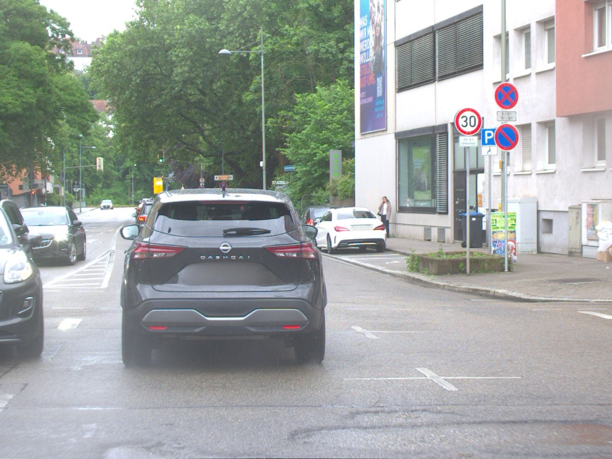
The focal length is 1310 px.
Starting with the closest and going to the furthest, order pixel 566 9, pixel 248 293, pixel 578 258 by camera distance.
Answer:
pixel 248 293 → pixel 578 258 → pixel 566 9

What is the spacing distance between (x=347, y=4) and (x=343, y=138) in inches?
493

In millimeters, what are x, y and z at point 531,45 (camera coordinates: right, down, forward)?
(6499, -5274, 37900)

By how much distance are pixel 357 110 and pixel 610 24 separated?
118ft

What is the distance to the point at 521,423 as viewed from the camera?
8867 millimetres

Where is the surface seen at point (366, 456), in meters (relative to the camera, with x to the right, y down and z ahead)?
(0.35, 1.33, 7.71)

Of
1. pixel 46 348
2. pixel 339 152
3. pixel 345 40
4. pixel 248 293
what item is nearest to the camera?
pixel 248 293

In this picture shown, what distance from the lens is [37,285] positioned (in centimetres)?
1194

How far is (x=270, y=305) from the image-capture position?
10701 mm

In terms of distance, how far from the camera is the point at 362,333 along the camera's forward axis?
1447 cm

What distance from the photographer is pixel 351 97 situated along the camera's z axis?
69.7 metres

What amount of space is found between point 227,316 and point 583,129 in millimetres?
24743

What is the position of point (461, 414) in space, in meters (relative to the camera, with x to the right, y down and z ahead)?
(1.09, 1.28, 9.16)

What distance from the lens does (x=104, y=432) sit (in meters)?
8.47

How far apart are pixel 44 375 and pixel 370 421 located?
11.4ft

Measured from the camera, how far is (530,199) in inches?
1421

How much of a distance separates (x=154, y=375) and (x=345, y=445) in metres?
3.17

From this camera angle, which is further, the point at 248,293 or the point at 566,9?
the point at 566,9

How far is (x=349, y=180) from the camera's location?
59.0 m

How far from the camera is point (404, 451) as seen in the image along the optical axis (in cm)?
789

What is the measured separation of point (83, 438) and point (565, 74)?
28566 millimetres

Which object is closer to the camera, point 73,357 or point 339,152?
point 73,357

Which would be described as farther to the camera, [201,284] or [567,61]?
[567,61]
